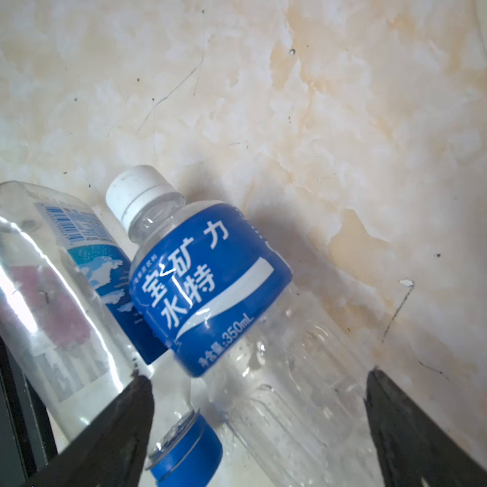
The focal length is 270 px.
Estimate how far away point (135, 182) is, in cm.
12.8
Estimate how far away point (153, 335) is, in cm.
12.1
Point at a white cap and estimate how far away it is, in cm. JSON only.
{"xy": [141, 183], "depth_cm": 12.8}
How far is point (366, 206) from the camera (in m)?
0.154
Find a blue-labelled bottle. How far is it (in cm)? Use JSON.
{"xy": [306, 432], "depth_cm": 15.1}
